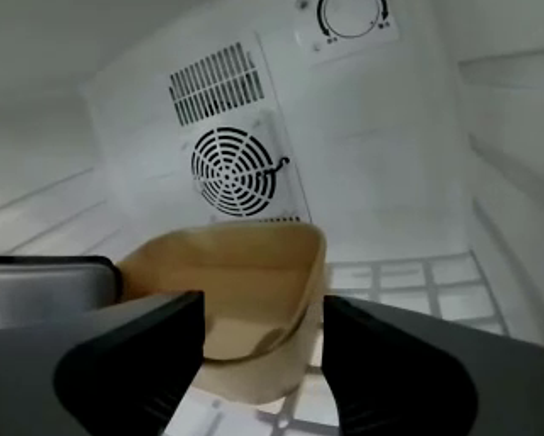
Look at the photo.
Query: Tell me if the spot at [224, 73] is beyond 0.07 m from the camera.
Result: yep
